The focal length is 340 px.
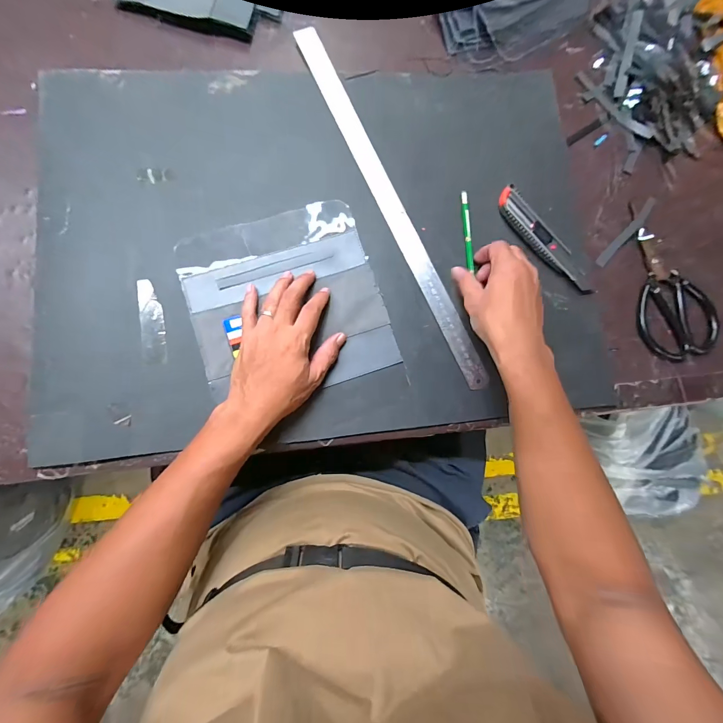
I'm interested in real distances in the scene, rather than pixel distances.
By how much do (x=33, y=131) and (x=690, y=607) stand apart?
2.11 m

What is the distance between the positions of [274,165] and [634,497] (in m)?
1.31

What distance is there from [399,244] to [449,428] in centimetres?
23.7

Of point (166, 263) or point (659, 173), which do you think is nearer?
point (166, 263)

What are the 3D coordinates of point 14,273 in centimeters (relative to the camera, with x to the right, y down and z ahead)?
(-39.2, -10.0, 38.4)

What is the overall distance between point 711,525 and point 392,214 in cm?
165.7

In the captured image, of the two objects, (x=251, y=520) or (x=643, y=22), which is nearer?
(x=251, y=520)

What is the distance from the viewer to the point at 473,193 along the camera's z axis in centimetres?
45.0

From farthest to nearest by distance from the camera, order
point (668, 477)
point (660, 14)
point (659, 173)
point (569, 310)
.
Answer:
point (668, 477) → point (660, 14) → point (659, 173) → point (569, 310)

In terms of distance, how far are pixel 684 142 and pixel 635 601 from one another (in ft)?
2.00

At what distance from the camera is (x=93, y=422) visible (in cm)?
37.2

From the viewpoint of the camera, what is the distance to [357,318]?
1.349 ft

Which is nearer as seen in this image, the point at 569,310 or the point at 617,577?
the point at 617,577

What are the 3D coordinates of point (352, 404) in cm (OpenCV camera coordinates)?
(-1.1, 5.1, 40.9)

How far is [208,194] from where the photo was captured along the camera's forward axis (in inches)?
16.53

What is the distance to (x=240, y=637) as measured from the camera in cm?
23.8

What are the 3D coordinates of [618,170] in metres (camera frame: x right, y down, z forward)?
(0.366, -0.272, 0.483)

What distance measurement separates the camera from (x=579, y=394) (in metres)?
0.43

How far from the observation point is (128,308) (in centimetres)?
38.9

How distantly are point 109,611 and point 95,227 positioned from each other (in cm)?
39.5

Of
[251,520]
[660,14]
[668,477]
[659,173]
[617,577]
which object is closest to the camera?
[617,577]

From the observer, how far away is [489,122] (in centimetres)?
47.5

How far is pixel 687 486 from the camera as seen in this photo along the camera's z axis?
1036 millimetres
